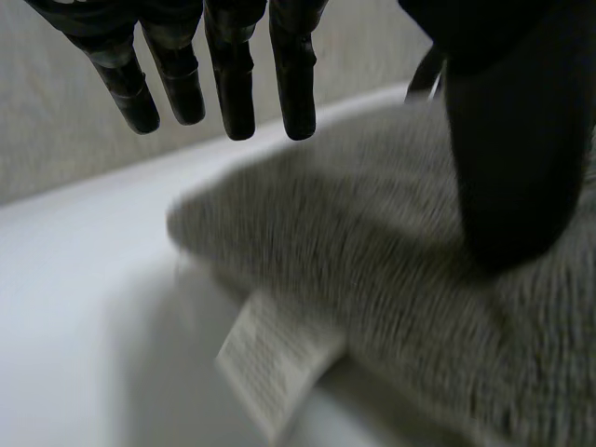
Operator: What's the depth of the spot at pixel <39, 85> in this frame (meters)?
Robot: Seen from the camera, the spot at pixel <39, 85> lies at a depth of 0.525 meters.
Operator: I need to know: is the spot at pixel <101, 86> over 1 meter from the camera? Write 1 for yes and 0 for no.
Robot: 0
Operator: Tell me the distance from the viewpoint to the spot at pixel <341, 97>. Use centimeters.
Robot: The z-distance from the camera to the spot at pixel <341, 97> is 82.1 centimeters.
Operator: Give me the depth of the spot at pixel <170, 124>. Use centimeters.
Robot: The z-distance from the camera to the spot at pixel <170, 124> is 63.8 centimeters.
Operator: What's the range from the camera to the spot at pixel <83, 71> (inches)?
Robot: The spot at pixel <83, 71> appears at a camera distance of 21.6 inches.
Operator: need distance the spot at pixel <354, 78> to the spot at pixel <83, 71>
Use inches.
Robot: Going straight from the spot at pixel <354, 78> to the spot at pixel <83, 71> covers 21.3 inches.
